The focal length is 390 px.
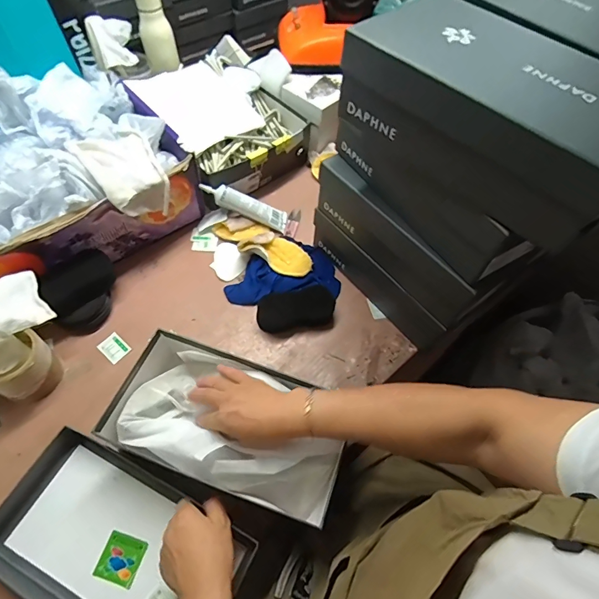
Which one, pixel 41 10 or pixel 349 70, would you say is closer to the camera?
pixel 349 70

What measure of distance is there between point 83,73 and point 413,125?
634mm

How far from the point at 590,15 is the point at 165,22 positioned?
738mm

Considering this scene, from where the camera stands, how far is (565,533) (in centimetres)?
23.6

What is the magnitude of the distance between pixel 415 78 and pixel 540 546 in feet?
1.275

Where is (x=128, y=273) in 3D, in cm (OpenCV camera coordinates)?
(-31.0, -4.7, 70.9)

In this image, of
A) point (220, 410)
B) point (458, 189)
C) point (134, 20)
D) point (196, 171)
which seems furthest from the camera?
point (134, 20)

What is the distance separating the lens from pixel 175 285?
69.2cm

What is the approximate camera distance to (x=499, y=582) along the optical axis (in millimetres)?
243

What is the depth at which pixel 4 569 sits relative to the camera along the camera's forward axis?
441 millimetres

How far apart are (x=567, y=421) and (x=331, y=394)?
213 mm

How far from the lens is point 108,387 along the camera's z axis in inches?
23.07

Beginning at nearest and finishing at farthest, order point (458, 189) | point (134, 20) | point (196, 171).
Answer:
point (458, 189) < point (196, 171) < point (134, 20)

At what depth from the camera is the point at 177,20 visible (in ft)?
3.180

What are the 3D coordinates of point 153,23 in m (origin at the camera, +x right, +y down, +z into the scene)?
(-0.296, -0.557, 0.807)

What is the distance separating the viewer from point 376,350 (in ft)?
2.094

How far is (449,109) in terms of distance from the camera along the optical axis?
0.370 m

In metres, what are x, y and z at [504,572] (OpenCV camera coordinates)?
(0.130, 0.174, 0.245)

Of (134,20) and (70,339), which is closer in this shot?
(70,339)

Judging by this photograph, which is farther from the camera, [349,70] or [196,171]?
[196,171]

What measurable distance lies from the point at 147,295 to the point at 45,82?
393 millimetres

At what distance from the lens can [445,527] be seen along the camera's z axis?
337 mm

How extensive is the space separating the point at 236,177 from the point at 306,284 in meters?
0.246
